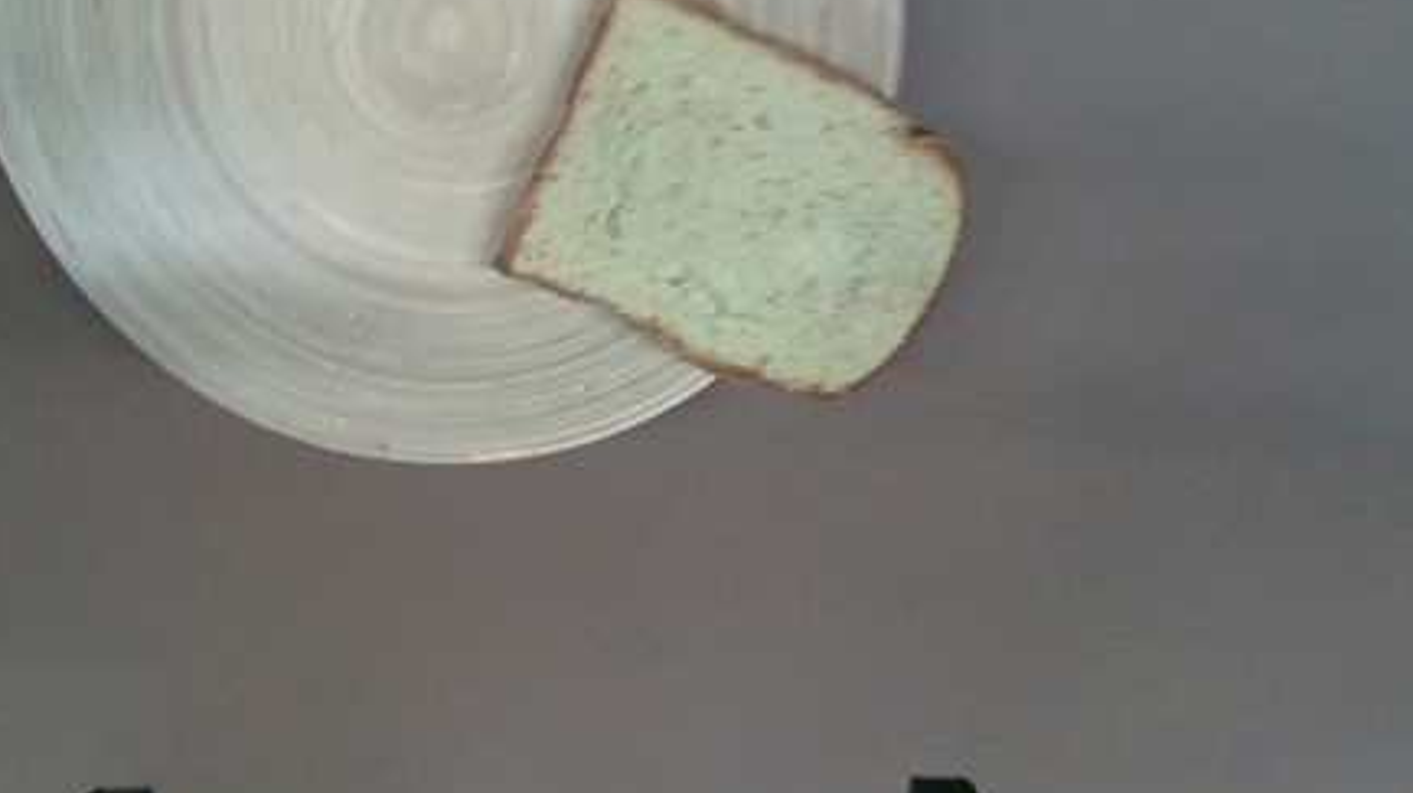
### To pick up the bread at (729, 190), how wide is it across? [inches] A rough figure will do.
6

